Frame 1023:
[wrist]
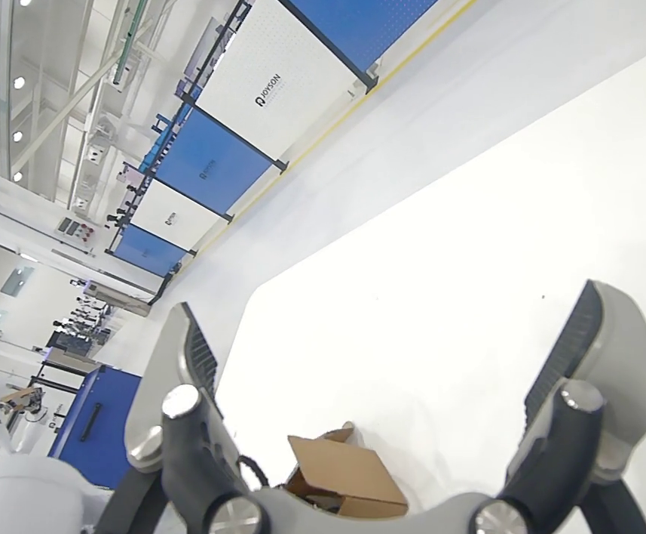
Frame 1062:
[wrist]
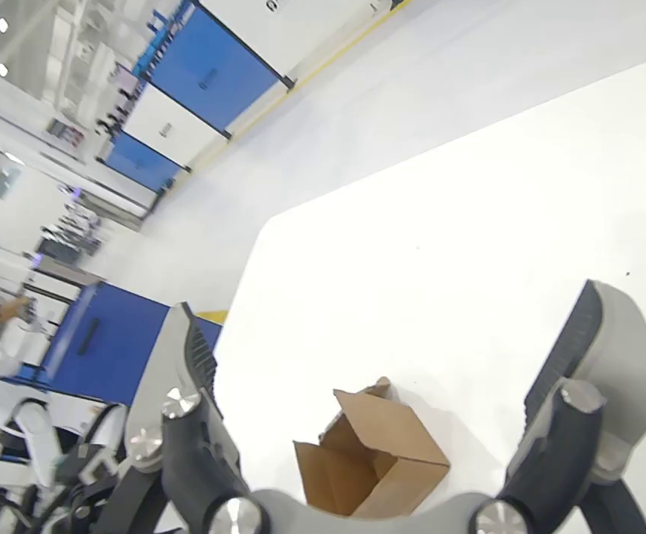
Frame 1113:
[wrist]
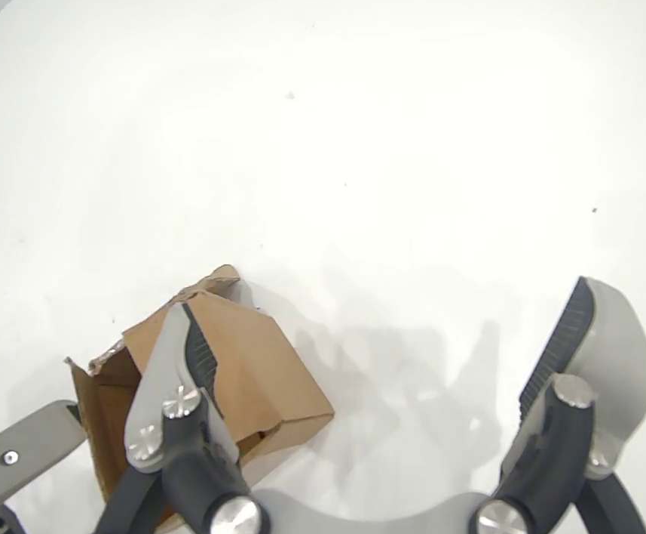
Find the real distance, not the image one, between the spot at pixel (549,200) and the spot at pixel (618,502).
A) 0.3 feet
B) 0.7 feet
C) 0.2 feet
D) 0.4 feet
B
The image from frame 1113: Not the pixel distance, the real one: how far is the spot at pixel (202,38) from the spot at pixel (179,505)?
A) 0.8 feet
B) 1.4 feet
B
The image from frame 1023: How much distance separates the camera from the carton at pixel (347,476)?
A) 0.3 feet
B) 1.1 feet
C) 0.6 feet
B
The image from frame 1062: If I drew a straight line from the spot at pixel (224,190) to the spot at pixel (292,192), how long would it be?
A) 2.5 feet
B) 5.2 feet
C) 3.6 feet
B
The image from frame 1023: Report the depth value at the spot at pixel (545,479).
0.2 feet
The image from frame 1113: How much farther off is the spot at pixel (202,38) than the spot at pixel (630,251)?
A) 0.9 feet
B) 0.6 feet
B
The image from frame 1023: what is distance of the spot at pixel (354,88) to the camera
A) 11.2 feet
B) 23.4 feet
A
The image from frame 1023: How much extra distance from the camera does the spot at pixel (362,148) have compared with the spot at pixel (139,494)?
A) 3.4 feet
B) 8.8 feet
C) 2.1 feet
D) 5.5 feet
B
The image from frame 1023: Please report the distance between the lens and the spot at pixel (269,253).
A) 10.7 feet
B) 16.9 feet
A
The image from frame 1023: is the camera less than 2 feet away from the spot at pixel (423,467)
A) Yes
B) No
A
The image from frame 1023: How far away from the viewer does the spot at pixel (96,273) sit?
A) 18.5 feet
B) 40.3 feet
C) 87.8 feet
A
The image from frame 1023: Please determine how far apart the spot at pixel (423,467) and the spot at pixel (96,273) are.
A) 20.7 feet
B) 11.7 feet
A
